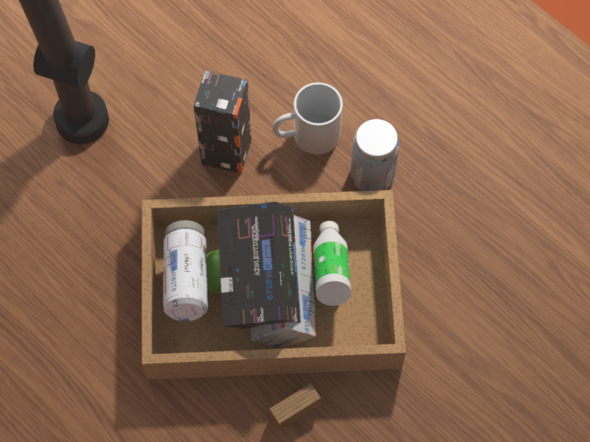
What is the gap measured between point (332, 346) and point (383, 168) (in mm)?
291

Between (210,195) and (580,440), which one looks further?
(210,195)

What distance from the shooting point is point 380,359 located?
2006 mm

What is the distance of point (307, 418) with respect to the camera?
202.1cm

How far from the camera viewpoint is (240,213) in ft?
6.540

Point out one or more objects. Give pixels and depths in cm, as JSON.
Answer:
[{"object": "jar", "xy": [185, 271], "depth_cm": 199.1}, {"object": "mug", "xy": [314, 110], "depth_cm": 221.6}]

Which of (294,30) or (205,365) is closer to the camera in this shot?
(205,365)

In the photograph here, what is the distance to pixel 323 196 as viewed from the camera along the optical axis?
2.086 m

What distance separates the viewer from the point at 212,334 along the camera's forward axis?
2.071 meters

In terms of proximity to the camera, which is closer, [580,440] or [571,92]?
[580,440]

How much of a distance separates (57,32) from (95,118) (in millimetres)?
288

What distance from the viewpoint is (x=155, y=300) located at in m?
2.081

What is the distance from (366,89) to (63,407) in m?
0.705

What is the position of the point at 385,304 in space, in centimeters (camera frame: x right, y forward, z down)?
(13.7, 209.1, 12.7)

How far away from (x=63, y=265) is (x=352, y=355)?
1.561 ft

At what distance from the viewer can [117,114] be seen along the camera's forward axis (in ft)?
7.309

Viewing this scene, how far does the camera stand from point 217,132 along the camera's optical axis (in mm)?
2071

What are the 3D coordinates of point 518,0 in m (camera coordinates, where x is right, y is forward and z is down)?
(0.377, 2.317, -0.372)
